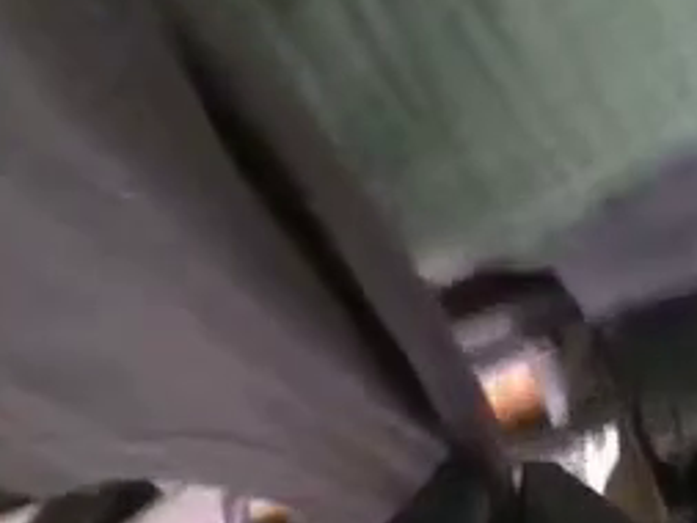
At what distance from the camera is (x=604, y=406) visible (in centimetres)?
16.6

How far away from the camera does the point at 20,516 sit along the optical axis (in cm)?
22.4

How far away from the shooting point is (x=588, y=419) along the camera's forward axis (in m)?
0.176

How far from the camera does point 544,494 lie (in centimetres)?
9.0

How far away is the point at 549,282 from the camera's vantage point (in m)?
0.183

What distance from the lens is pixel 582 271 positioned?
174mm

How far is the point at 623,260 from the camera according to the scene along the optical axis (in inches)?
6.74
